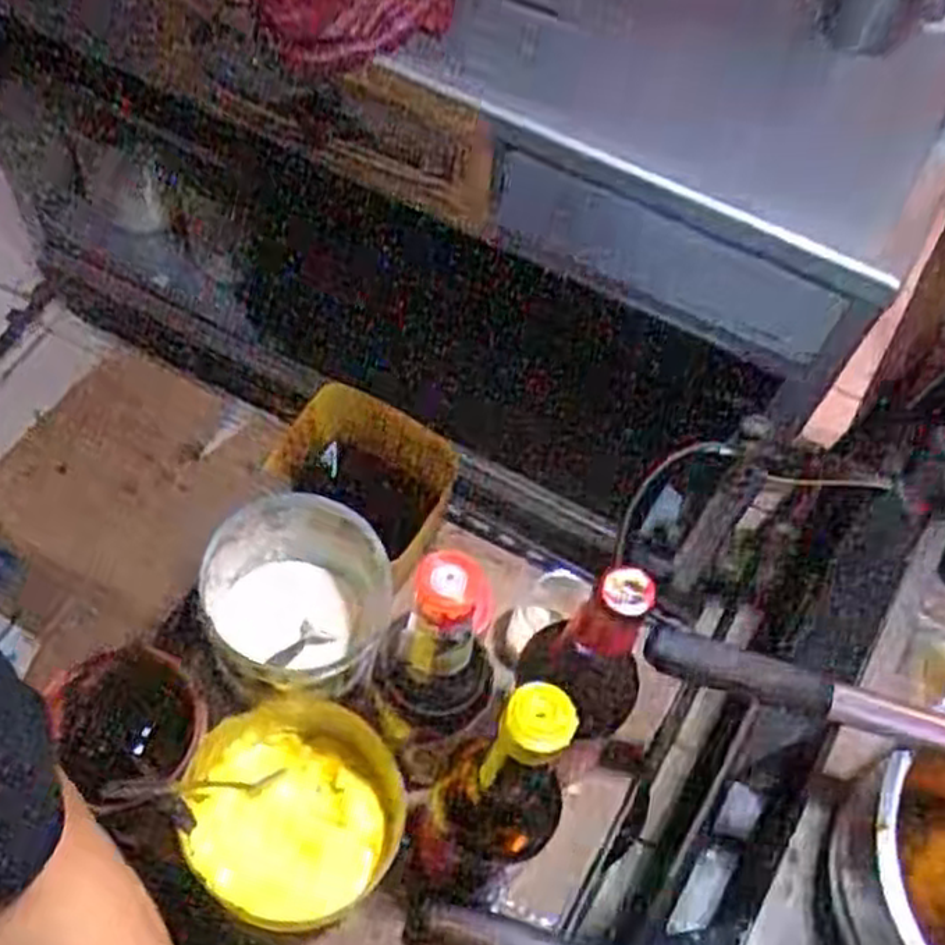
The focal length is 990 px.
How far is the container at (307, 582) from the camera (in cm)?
66.8
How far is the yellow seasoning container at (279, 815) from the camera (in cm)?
64.7
